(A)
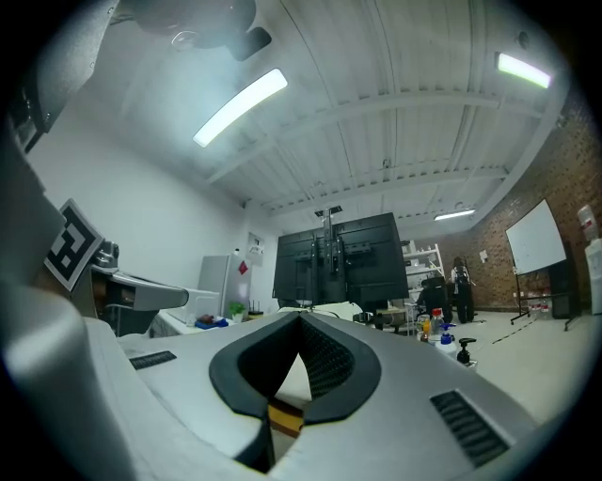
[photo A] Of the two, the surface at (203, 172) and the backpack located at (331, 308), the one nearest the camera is the backpack located at (331, 308).
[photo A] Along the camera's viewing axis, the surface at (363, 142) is 2.06m out.
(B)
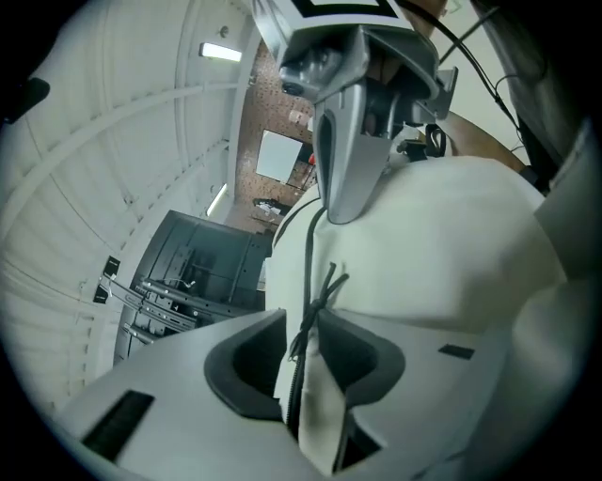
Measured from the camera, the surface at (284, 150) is 3.68m away.
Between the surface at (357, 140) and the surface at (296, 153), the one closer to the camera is the surface at (357, 140).
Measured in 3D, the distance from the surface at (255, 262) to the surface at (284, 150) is 3.90m.
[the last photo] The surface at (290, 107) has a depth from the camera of 2.95m.
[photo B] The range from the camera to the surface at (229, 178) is 5.15m.
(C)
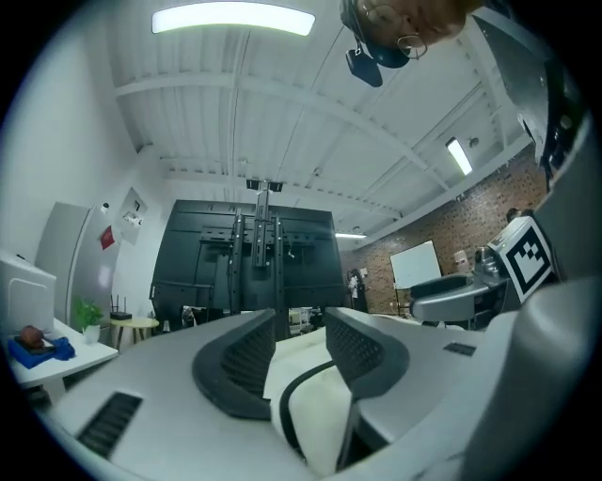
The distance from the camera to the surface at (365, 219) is 4.96m.
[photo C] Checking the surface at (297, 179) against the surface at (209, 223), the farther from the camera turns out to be the surface at (297, 179).
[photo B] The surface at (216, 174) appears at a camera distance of 4.33m.
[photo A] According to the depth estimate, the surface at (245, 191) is 3.27m from the camera.
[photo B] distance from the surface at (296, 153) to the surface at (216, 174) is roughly 2.92m
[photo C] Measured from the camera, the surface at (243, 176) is 2.74m away.
